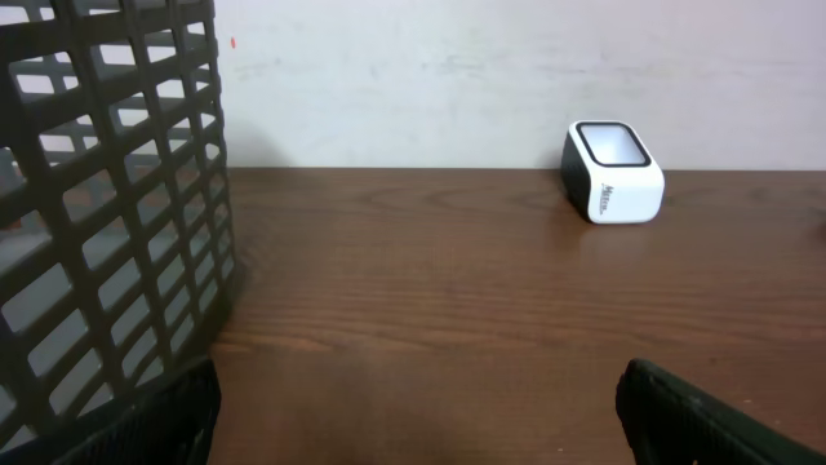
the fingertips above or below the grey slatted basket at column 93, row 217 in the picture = below
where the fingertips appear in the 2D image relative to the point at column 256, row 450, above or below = above
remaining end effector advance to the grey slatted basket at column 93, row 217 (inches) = 3.4
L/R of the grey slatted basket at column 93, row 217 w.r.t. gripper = left
